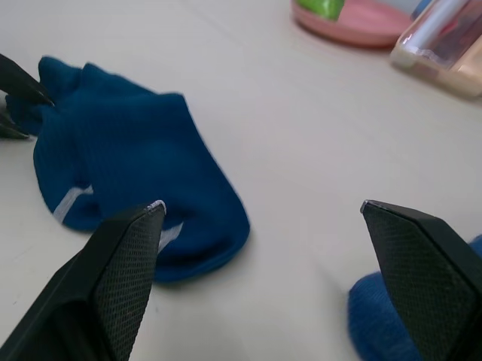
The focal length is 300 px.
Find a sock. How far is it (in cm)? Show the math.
Location: (119, 147)
Edges: (48, 208), (195, 127)
Span in the image = √((195 - 48)² + (208 - 127)²) = 168 px
Real span ≈ 10.2 cm
Depth = focal length · real span / span in the image = 300 · 10.2 / 168 = 18.2 cm
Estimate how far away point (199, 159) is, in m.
0.193
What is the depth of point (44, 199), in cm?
17.4
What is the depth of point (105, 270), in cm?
6.1
